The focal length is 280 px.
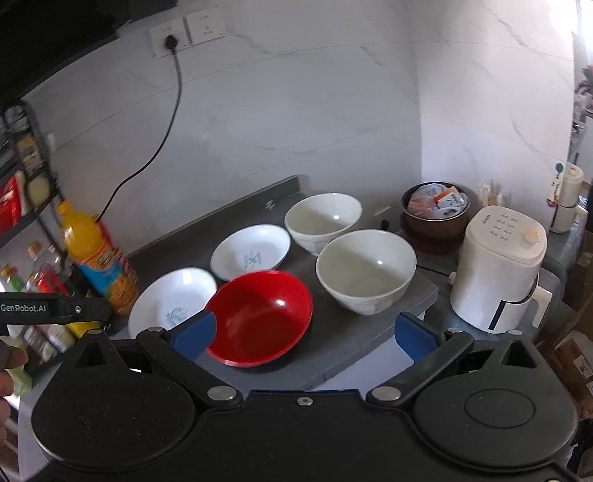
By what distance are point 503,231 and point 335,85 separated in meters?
0.57

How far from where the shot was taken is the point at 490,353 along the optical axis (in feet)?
0.22

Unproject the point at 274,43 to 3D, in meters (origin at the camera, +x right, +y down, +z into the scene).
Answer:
(-0.058, -0.488, 0.565)

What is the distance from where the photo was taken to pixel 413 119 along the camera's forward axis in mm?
873

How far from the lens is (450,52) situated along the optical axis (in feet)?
2.04

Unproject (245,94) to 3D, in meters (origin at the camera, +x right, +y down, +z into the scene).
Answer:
(-0.125, -0.354, 0.599)

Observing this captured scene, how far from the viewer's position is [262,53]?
1.853 feet

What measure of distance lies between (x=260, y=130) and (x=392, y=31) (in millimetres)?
560

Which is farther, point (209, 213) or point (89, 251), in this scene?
point (209, 213)

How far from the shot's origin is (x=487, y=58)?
52.6 centimetres

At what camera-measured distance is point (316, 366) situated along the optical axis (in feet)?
1.17

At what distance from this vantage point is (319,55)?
628 millimetres

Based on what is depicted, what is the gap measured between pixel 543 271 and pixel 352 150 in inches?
26.65

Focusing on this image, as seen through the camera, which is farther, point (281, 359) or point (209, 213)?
point (209, 213)

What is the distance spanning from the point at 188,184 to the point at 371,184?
59.1 cm

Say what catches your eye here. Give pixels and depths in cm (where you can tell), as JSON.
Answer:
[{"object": "red bowl", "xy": [260, 316], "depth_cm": 41.6}, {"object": "white air fryer", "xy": [500, 271], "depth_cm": 43.9}, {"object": "black cable", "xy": [168, 131]}]

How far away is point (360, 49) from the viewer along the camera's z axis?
66.6 centimetres
